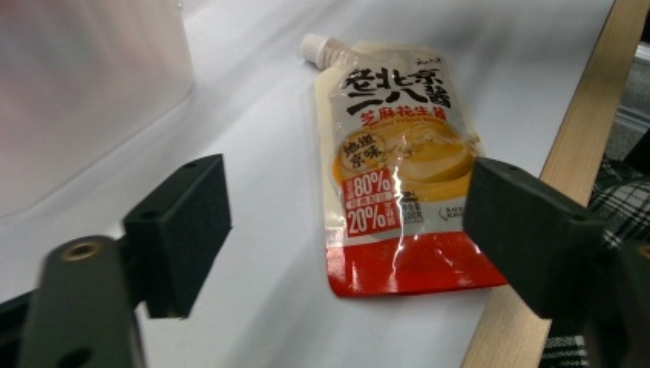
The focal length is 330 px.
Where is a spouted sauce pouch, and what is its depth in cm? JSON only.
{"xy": [397, 174], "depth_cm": 15.4}
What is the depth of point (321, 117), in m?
0.187
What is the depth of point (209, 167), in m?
0.092
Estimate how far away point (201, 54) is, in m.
0.223
